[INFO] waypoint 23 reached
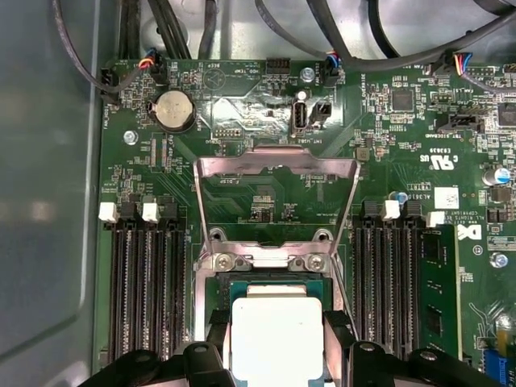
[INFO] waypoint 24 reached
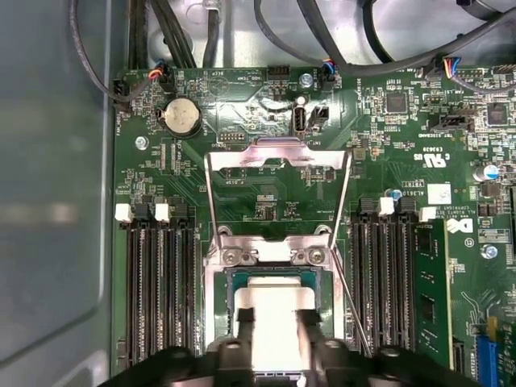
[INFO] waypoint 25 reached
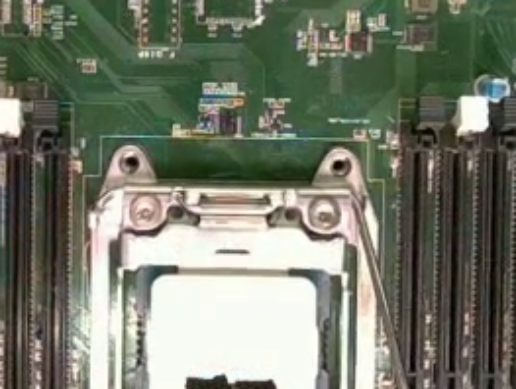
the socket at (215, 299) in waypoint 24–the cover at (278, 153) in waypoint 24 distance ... 92 millimeters
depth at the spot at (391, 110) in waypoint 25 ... 209 millimeters
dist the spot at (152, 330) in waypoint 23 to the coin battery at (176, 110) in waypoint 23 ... 114 millimeters
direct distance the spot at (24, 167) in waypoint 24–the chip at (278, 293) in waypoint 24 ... 125 millimeters
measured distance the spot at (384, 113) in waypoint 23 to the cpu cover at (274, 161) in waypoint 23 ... 65 millimeters
